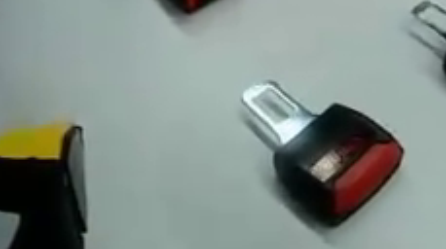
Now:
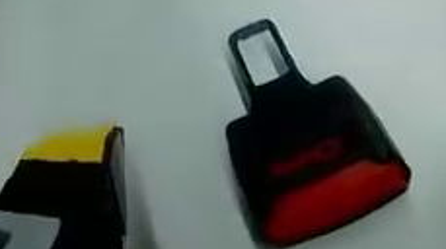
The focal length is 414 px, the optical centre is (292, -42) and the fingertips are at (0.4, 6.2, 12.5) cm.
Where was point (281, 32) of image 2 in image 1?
[281, 85]
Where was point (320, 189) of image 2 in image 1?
[356, 170]
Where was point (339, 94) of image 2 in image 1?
[342, 111]
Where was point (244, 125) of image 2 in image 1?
[286, 147]
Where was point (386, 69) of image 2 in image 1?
[354, 96]
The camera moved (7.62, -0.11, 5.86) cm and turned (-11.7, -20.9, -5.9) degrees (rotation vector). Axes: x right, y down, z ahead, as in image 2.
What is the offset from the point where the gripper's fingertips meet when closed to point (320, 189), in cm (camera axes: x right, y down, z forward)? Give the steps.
Same point in image 1: (356, 170)
Lens distortion: significant, but it mostly cancels in the depth
With the camera's turn undone = (356, 170) rotated by (11.7, 20.9, 5.9) degrees = (494, 103)
Parallax in x = 494 - 320 = 174 px
Pixels from centre = 494 - 292 = 202 px
Depth = (focal length × move right - pixels from centre × move ahead) / parallax = (414 × 7.62 - 202 × 5.86) / 174 = (3154.68 - 1183.72) / 174 = 1970.96 / 174 = 11.3 cm
Right of the camera ≈ 0.9 cm
Down from the camera ≈ 7.1 cm
Offset = (right, down, depth) - fingertips = (0.9, 7.1, 11.3) - (0.4, 6.2, 12.5) = (0.5, 0.9, -1.2) cm
Between the fingers? yes
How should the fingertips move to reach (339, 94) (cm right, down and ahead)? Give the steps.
Same point in image 1: (342, 111)
Lens distortion: small
With the camera's turn undone = (342, 111) rotated by (11.7, 20.9, 5.9) degrees = (489, 44)
Parallax in x = 489 - 339 = 150 px
Pixels from centre = 489 - 292 = 197 px
Depth = (focal length × move right - pixels from centre × move ahead) / parallax = (414 × 7.62 - 197 × 5.86) / 150 = (3154.68 - 1154.42) / 150 = 2000.26 / 150 = 13.3 cm
Right of the camera ≈ 1.6 cm
Down from the camera ≈ 4.6 cm
Offset = (right, down, depth) - fingertips = (1.6, 4.6, 13.3) - (0.4, 6.2, 12.5) = (1.2, -1.6, 0.8) cm
Between the fingers? maybe
